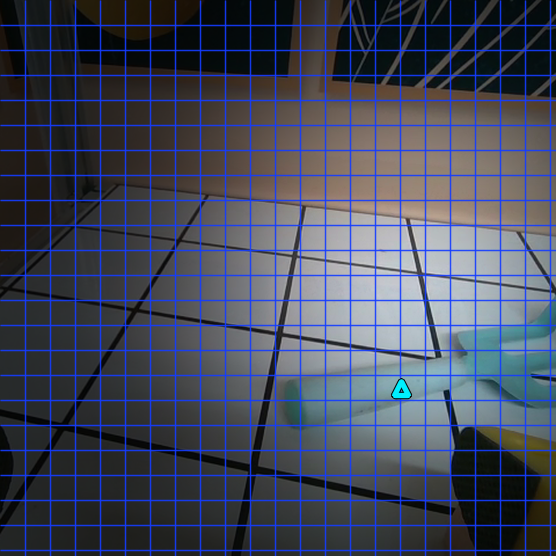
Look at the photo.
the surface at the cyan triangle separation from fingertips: 17 cm
